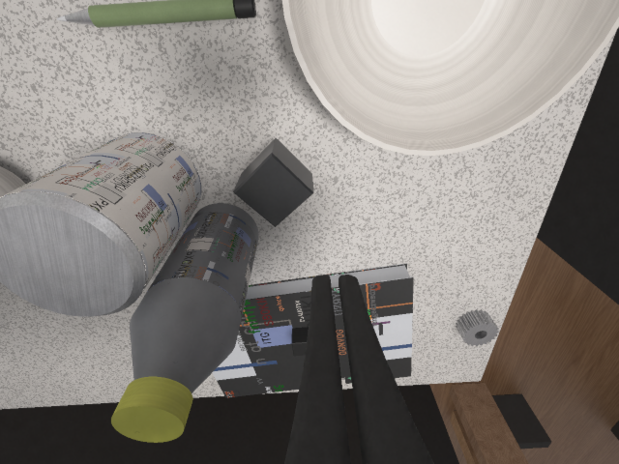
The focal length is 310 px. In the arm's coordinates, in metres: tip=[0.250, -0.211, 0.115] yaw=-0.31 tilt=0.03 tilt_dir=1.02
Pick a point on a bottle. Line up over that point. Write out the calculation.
Bottle: pixel (187, 322)
Spot straight below the gripper: (317, 159)
Gap right in the image ≈ -0.070 m
Gap up in the image ≈ -0.042 m
Image right, in the arm's axes = (cos(yaw), sin(yaw)) = (cos(-0.31), sin(-0.31)) = (0.952, -0.305)
Image up, in the arm's axes = (-sin(yaw), cos(yaw)) = (0.305, 0.952)
Move = gap right × image right + gap up × image up = -0.070 × (0.952, -0.305) + (-0.042) × (0.305, 0.952) = (-0.079, -0.019) m
Goal = tip + move = (0.250, -0.211) + (-0.079, -0.019) = (0.171, -0.230) m
Length of the move = √((-0.079)² + (-0.019)²) = 0.081 m
Lined up before the move (within 0.02 m)? 0.081 ≥ 0.02, so no
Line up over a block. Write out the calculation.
Block: pixel (275, 183)
Spot straight below the gripper: (317, 159)
Gap right in the image ≈ -0.029 m
Gap up in the image ≈ -0.003 m
Image right, in the arm's axes = (cos(yaw), sin(yaw)) = (cos(-0.31), sin(-0.31)) = (0.952, -0.305)
Image up, in the arm's axes = (-sin(yaw), cos(yaw)) = (0.305, 0.952)
Move = gap right × image right + gap up × image up = -0.029 × (0.952, -0.305) + (-0.003) × (0.305, 0.952) = (-0.029, 0.006) m
Goal = tip + move = (0.250, -0.211) + (-0.029, 0.006) = (0.221, -0.205) m
Length of the move = √((-0.029)² + 0.006²) = 0.030 m
Lined up before the move (within 0.02 m)? 0.030 ≥ 0.02, so no
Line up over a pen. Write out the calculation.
Pen: pixel (162, 13)
Spot straight below the gripper: (317, 159)
Gap right in the image ≈ -0.090 m
Gap up in the image ≈ 0.091 m
Image right, in the arm's axes = (cos(yaw), sin(yaw)) = (cos(-0.31), sin(-0.31)) = (0.952, -0.305)
Image up, in the arm's axes = (-sin(yaw), cos(yaw)) = (0.305, 0.952)
Move = gap right × image right + gap up × image up = -0.090 × (0.952, -0.305) + 0.091 × (0.305, 0.952) = (-0.058, 0.114) m
Goal = tip + move = (0.250, -0.211) + (-0.058, 0.114) = (0.192, -0.097) m
Length of the move = √((-0.058)² + 0.114²) = 0.128 m
Lined up before the move (within 0.02 m)? 0.128 ≥ 0.02, so no
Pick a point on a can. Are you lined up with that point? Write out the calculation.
Can: pixel (97, 225)
Spot straight below the gripper: (317, 159)
Gap right in the image ≈ -0.101 m
Gap up in the image ≈ 0.008 m (measured parallel to the ground, though from here the point appears below the landing spot)
Image right, in the arm's axes = (cos(yaw), sin(yaw)) = (cos(-0.31), sin(-0.31)) = (0.952, -0.305)
Image up, in the arm's axes = (-sin(yaw), cos(yaw)) = (0.305, 0.952)
Move = gap right × image right + gap up × image up = -0.101 × (0.952, -0.305) + 0.008 × (0.305, 0.952) = (-0.094, 0.038) m
Goal = tip + move = (0.250, -0.211) + (-0.094, 0.038) = (0.156, -0.173) m
Length of the move = √((-0.094)² + 0.038²) = 0.101 m
Lined up (within 0.02 m)? 0.101 ≥ 0.02, so no
